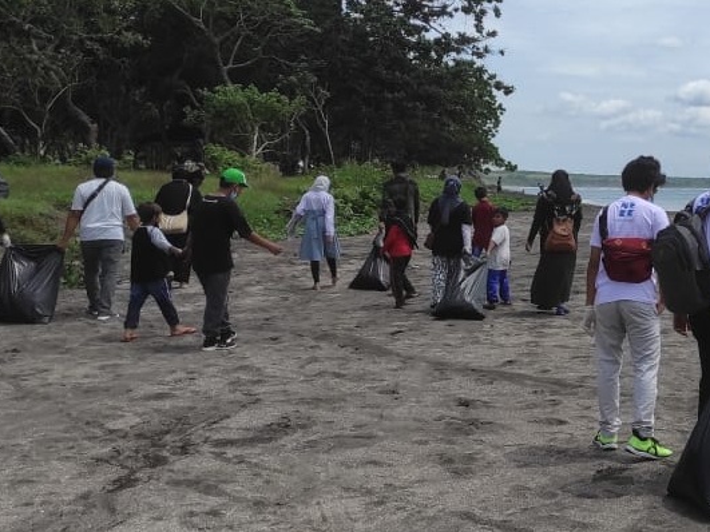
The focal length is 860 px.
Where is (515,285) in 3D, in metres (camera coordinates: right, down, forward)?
(2.32, 0.28, 12.41)

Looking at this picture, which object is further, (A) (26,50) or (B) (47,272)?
(A) (26,50)

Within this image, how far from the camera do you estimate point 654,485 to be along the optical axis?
4184 mm

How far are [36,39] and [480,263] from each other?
24.9 m

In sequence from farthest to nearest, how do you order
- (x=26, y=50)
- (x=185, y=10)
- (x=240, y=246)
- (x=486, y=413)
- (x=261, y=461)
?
1. (x=185, y=10)
2. (x=26, y=50)
3. (x=240, y=246)
4. (x=486, y=413)
5. (x=261, y=461)

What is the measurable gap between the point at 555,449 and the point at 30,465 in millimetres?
2853

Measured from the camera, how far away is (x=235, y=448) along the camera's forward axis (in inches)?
194

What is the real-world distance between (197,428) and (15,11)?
26.7 meters

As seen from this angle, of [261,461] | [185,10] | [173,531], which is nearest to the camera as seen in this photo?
[173,531]

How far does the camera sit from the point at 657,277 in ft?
14.3

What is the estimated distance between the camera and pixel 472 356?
24.6 feet

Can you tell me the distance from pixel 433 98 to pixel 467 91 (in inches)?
94.1

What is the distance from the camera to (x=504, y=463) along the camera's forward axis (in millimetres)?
4616

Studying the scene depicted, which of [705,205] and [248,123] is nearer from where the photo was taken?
[705,205]

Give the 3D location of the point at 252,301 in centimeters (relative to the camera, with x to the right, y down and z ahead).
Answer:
(-133, 46, 1124)

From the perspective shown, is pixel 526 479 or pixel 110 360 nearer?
pixel 526 479

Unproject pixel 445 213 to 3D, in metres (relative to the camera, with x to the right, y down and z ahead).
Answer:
(0.99, -0.57, 9.35)

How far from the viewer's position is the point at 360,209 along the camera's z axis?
25.2 metres

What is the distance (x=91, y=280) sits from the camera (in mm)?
9475

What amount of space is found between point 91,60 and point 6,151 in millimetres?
5109

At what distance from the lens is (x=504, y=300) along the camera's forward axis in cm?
1041

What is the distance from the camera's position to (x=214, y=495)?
4177mm

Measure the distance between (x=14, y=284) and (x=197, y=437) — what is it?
15.5ft
